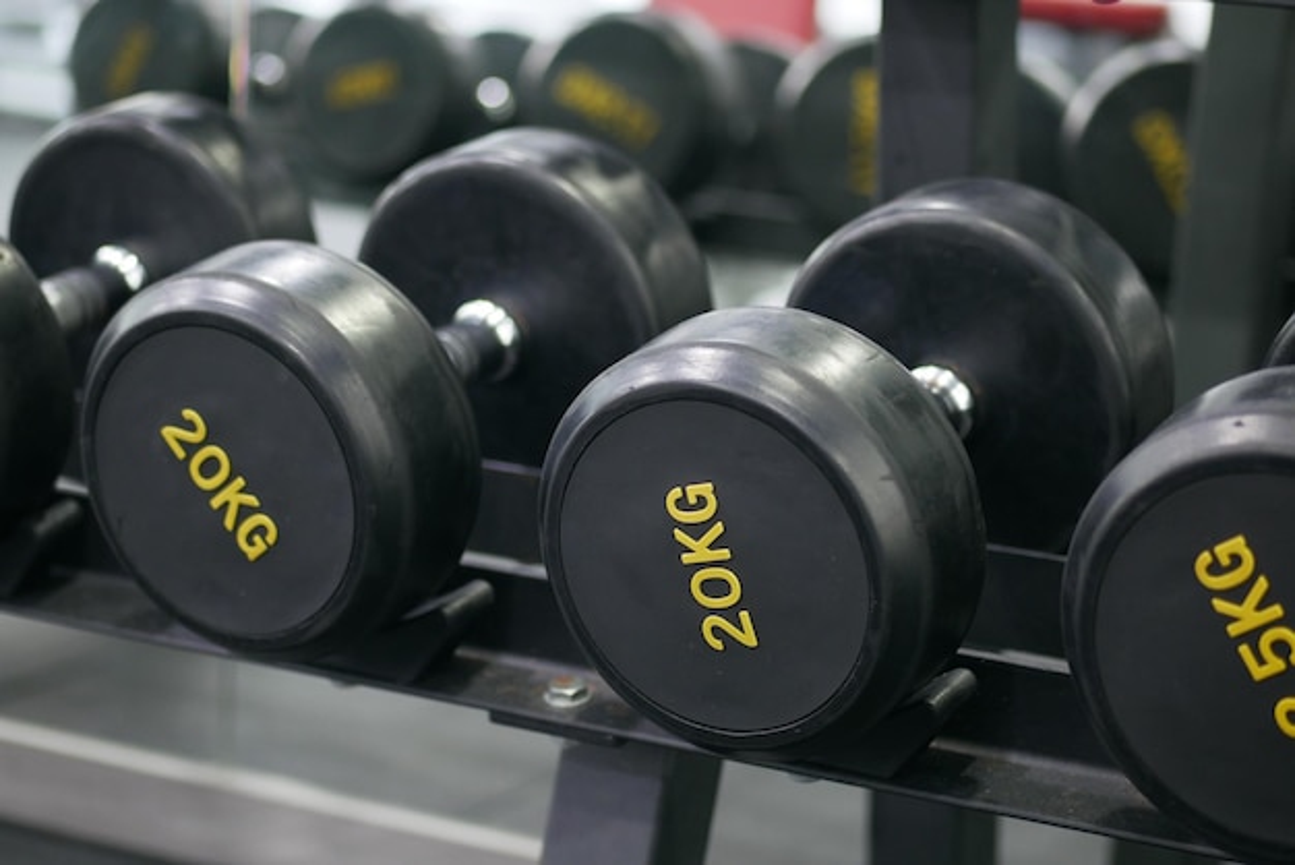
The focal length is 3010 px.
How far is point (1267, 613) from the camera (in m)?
1.113
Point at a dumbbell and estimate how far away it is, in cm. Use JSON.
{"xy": [363, 398], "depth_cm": 126.1}
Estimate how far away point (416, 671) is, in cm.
130.9
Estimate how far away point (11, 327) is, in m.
1.359
